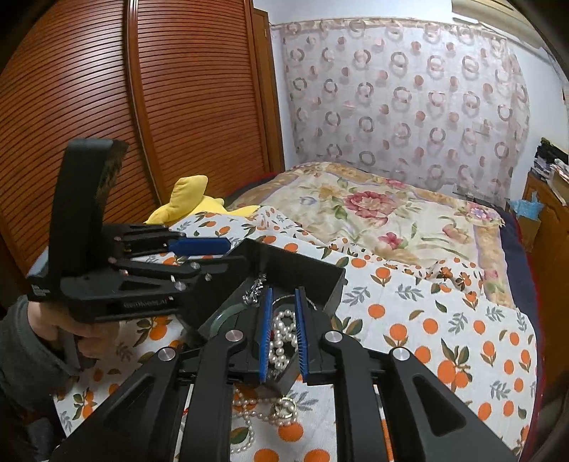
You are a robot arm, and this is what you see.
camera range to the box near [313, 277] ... 23.2 centimetres
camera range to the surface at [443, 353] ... 16.3 centimetres
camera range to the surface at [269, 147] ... 130.2 centimetres
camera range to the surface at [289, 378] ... 14.9 centimetres
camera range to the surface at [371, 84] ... 140.3 centimetres
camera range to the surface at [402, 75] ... 120.4 centimetres
